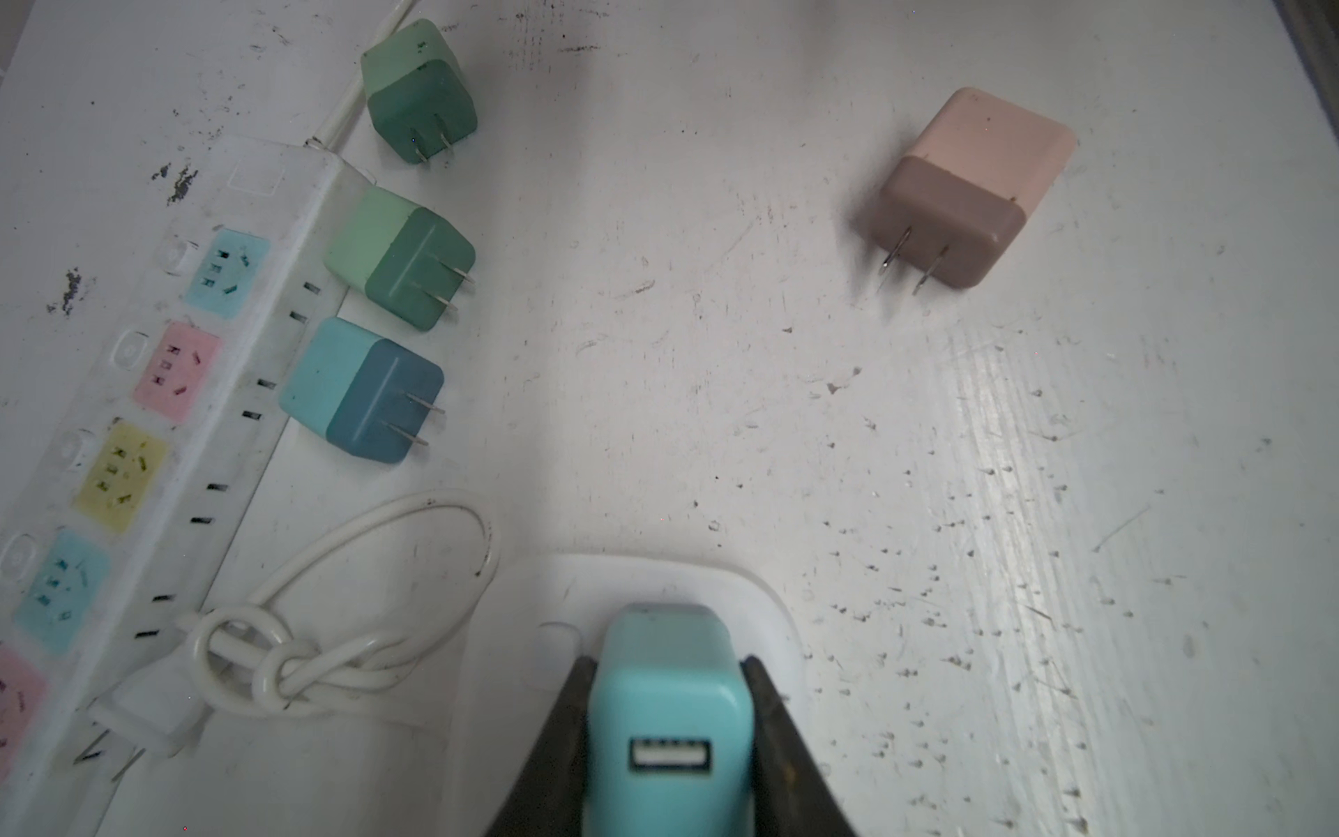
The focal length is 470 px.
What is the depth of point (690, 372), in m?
0.176
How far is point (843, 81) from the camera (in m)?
0.192
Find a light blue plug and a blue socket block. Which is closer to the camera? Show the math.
Light blue plug: pixel (671, 702), depth ~ 7.3 cm
Blue socket block: pixel (356, 385), depth ~ 17.4 cm
Comparison: 7.3 < 17.4
Answer: light blue plug
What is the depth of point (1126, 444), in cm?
14.1
